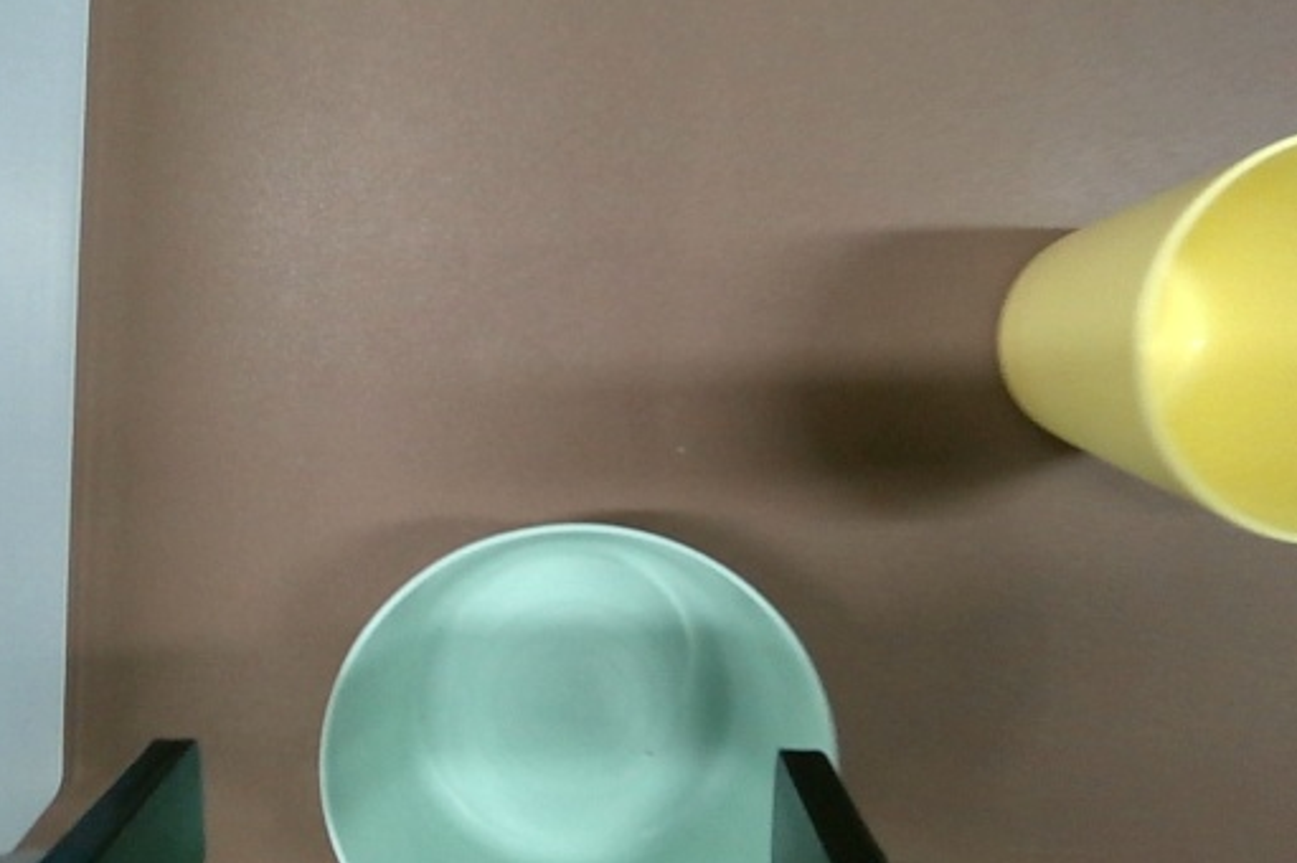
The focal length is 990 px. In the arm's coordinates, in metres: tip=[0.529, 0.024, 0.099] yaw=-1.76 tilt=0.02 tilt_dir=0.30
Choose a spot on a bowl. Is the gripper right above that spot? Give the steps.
Bowl: pixel (557, 724)
Where the gripper would land: (517, 639)
Gap right in the picture ≈ 0.011 m
Gap up in the picture ≈ -0.023 m
Picture right, in the arm's axes = (cos(yaw), sin(yaw)) = (cos(-1.76), sin(-1.76)) = (-0.188, -0.982)
Picture up, in the arm's axes = (-sin(yaw), cos(yaw)) = (0.982, -0.188)
Move = gap right × picture right + gap up × picture up = 0.011 × (-0.188, -0.982) + (-0.023) × (0.982, -0.188) = (-0.025, -0.006) m
New position = tip + move = (0.529, 0.024) + (-0.025, -0.006) = (0.504, 0.018) m
Length of the move = √((-0.025)² + (-0.006)²) = 0.026 m
Lined up (within 0.02 m)? 0.026 ≥ 0.02, so no
